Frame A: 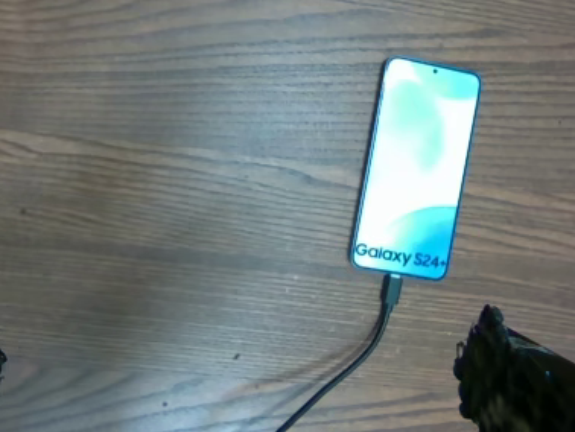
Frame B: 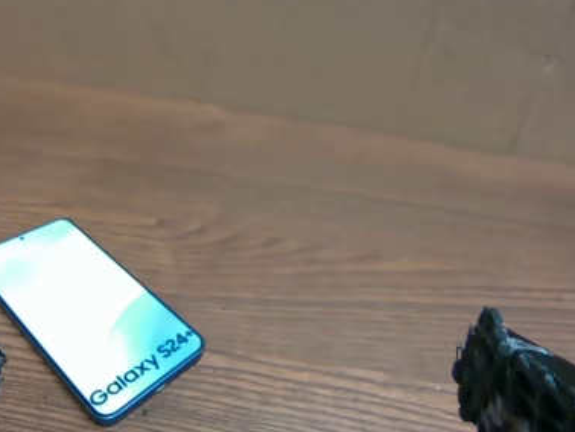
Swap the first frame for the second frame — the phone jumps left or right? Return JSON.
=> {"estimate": "left"}
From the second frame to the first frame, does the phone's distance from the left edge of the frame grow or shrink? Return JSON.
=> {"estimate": "grow"}
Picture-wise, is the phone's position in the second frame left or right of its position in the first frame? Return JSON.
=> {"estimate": "left"}
